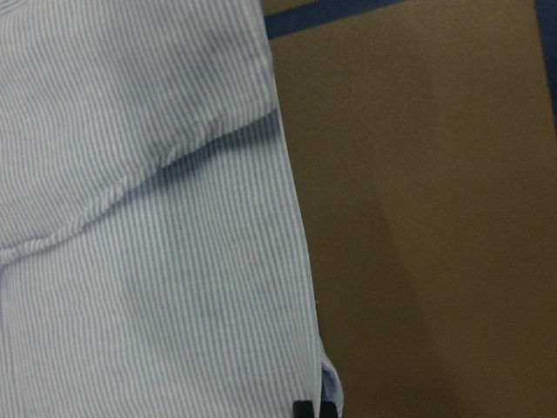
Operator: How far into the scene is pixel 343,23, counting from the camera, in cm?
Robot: Around 16.5 centimeters.
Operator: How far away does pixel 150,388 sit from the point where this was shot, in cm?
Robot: Estimated at 18.2 centimeters.
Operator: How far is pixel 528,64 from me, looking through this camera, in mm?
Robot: Depth: 149 millimeters.
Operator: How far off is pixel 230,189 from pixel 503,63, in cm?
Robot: Just about 11.8 centimeters.
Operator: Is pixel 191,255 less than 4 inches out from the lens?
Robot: no
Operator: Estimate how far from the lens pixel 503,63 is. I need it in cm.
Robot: 15.1 centimeters from the camera.
